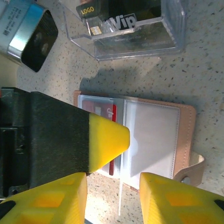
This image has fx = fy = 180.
Prompt: Report the depth value at the spot at pixel 4,20.
Response: 4.6in.

Prompt: Tell me how far it is between the table @ 221,70 and the card holder @ 188,135.
Response: 2.4in.

Prompt: Estimate depth: the table @ 221,70.
Response: 5.8in.

Prompt: Q: distance between the spot at pixel 57,51 and the spot at pixel 87,115?
Response: 7.9in.

Prompt: Say which is more distant from the camera: the spot at pixel 87,115 or the card holder @ 188,135.
Response: The card holder @ 188,135.

Prompt: what is distance of the spot at pixel 215,151 to the camera
Response: 6.2in.

Prompt: I need to know: is the spot at pixel 53,174 nearer the camera than the spot at pixel 214,9 is?
Response: Yep.

